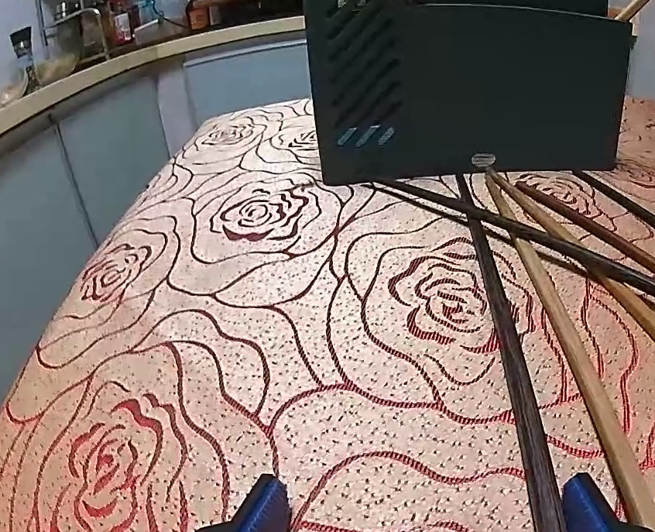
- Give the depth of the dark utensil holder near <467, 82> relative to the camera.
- 271 millimetres.
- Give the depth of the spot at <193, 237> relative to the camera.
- 275 millimetres.
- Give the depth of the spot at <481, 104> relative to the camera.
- 279 millimetres.
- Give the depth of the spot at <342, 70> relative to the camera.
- 270 millimetres.
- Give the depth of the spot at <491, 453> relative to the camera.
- 122 millimetres.
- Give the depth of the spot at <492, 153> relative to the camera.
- 297 millimetres.
